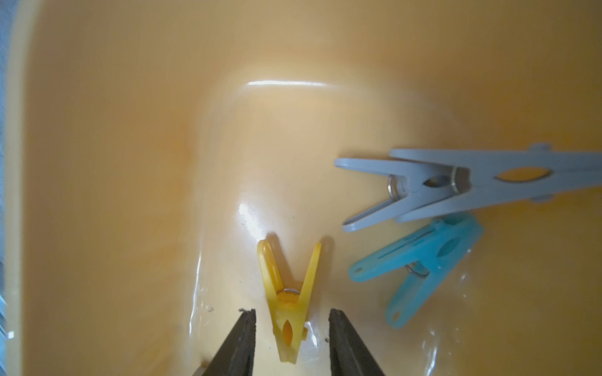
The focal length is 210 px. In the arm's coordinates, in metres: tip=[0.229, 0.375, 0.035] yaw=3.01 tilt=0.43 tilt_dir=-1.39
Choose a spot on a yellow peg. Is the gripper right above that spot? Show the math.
Yellow peg: pixel (286, 312)
Where the gripper would land: (295, 311)
Gap right in the picture: about -0.004 m
Gap up in the picture: about -0.001 m
Picture right, in the arm's axes = (cos(yaw), sin(yaw)) = (cos(3.01), sin(3.01)) = (-0.991, 0.131)
Picture up, in the arm's axes = (-sin(yaw), cos(yaw)) = (-0.131, -0.991)
Move = gap right * picture right + gap up * picture up = -0.004 * (-0.991, 0.131) + (-0.001) * (-0.131, -0.991) = (0.004, 0.000) m
Target = tip + move = (0.229, 0.375) + (0.004, 0.000) = (0.233, 0.375) m
Length of the move = sqrt(0.004^2 + 0.000^2) = 0.004 m
Lined up (within 0.02 m)? 0.004 < 0.02, so yes
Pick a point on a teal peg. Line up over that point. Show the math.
Teal peg: pixel (423, 263)
Where the gripper would land: (295, 311)
Gap right in the picture: about 0.055 m
Gap up in the picture: about 0.025 m
Picture right, in the arm's axes = (cos(yaw), sin(yaw)) = (cos(3.01), sin(3.01)) = (-0.991, 0.131)
Picture up, in the arm's axes = (-sin(yaw), cos(yaw)) = (-0.131, -0.991)
Move = gap right * picture right + gap up * picture up = 0.055 * (-0.991, 0.131) + 0.025 * (-0.131, -0.991) = (-0.058, -0.018) m
Target = tip + move = (0.229, 0.375) + (-0.058, -0.018) = (0.171, 0.357) m
Length of the move = sqrt((-0.058)^2 + (-0.018)^2) = 0.061 m
Lined up already (within 0.02 m)? 0.061 >= 0.02, so no
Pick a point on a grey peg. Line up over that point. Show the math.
Grey peg: pixel (456, 182)
Where the gripper would land: (295, 311)
Gap right in the picture: about 0.064 m
Gap up in the picture: about 0.058 m
Picture right, in the arm's axes = (cos(yaw), sin(yaw)) = (cos(3.01), sin(3.01)) = (-0.991, 0.131)
Picture up, in the arm's axes = (-sin(yaw), cos(yaw)) = (-0.131, -0.991)
Move = gap right * picture right + gap up * picture up = 0.064 * (-0.991, 0.131) + 0.058 * (-0.131, -0.991) = (-0.071, -0.049) m
Target = tip + move = (0.229, 0.375) + (-0.071, -0.049) = (0.158, 0.326) m
Length of the move = sqrt((-0.071)^2 + (-0.049)^2) = 0.086 m
Lined up already (within 0.02 m)? 0.086 >= 0.02, so no
